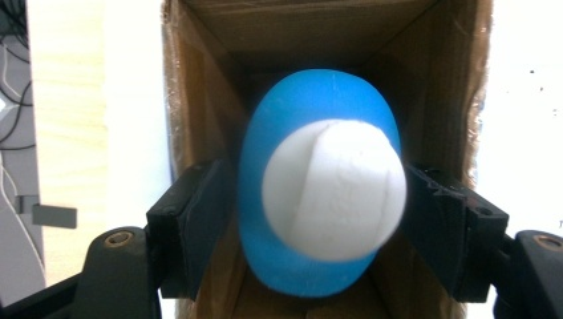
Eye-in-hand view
Pixel (23, 168) is at a depth of 0.868 meters.
Along the optical axis, pixel (64, 105) is offset behind pixel (248, 17) by 0.158 meters.
Pixel (413, 59) appears at a camera distance of 0.125 meters.
From where the picture was taken, pixel (81, 40) is about 0.261 meters away.
From the lens, pixel (98, 223) is about 0.277 meters away.
From where the picture was taken, pixel (203, 36) is about 0.113 meters away.
